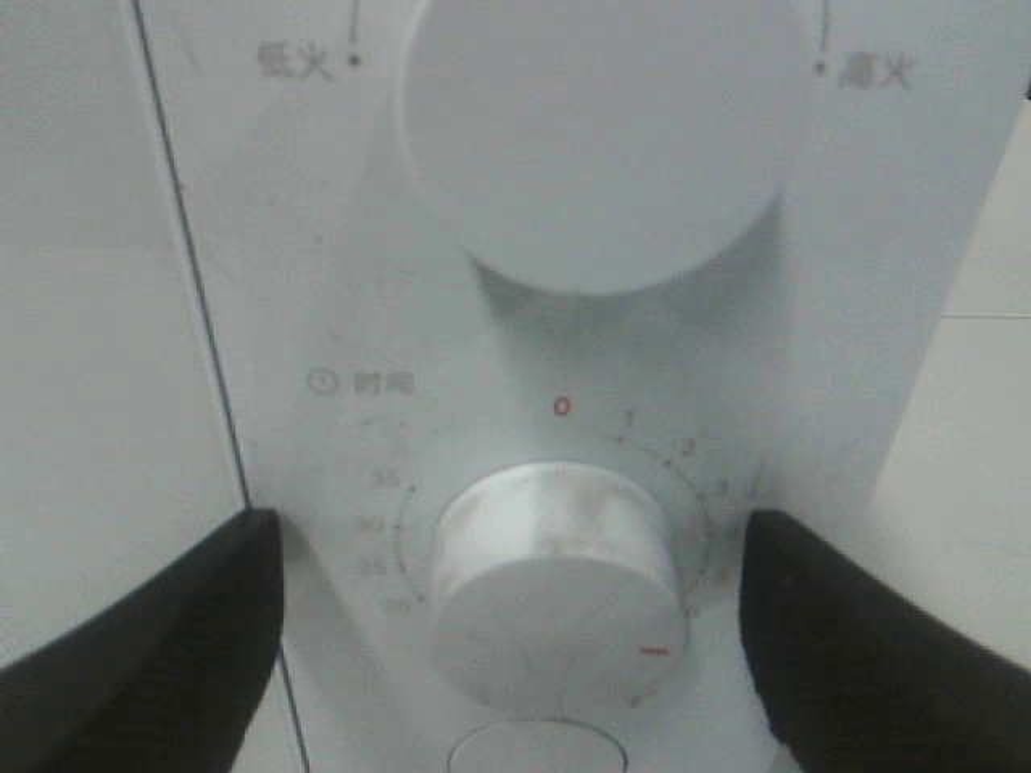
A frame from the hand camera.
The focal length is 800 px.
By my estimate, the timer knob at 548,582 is 4.2 inches from the camera.
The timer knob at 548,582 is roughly 1.3 inches across.
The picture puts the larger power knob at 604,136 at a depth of 2.8 inches.
